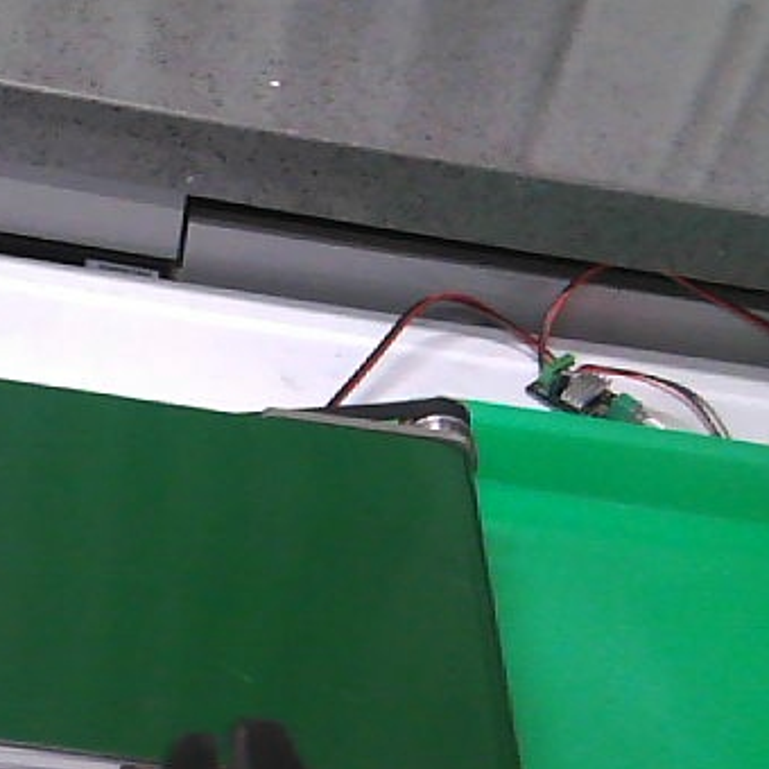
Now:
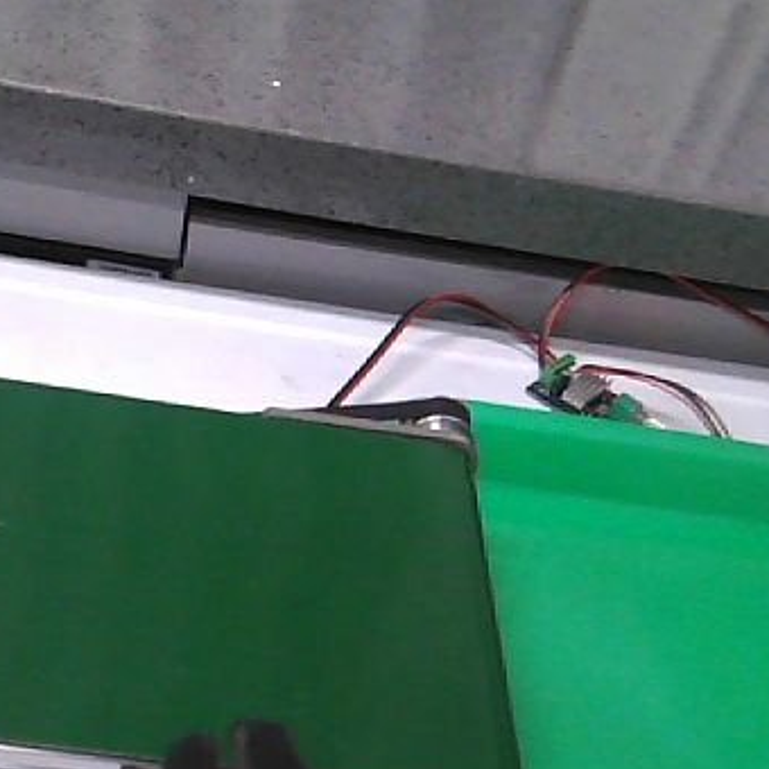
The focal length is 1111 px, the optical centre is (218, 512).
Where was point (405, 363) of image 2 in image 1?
[405, 362]
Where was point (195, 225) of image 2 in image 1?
[194, 224]
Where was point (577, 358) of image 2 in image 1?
[577, 358]
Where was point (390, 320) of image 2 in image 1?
[389, 319]
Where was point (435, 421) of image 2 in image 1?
[434, 421]
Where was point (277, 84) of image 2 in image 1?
[275, 84]
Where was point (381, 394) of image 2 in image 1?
[380, 394]
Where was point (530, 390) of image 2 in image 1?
[529, 390]
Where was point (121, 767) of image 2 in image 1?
[120, 768]
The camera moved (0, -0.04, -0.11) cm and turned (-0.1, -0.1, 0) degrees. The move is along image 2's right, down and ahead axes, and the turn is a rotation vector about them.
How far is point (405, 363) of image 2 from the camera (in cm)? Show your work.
In image 1: (405, 362)
Lens distortion: small
With the camera's turn undone = (405, 362) rotated by (0.1, 0.1, 0) degrees = (407, 360)
Disparity in y = 360 - 363 = -3 px, too small to triangulate
Estimated depth ≈ 54.2 cm
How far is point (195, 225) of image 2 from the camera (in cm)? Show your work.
In image 1: (194, 224)
Lens distortion: small
With the camera's turn undone = (194, 224) rotated by (0.1, 0.1, 0) degrees = (196, 222)
Disparity in y = 222 - 225 = -3 px, too small to triangulate
Estimated depth ≈ 54.8 cm
